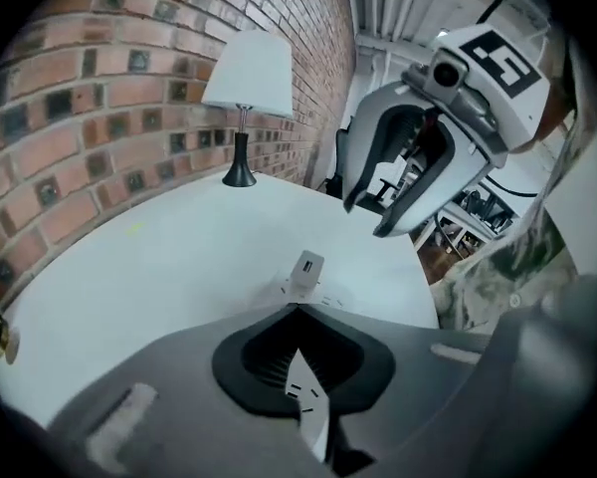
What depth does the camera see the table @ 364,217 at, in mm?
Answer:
377
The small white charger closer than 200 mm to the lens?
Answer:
yes
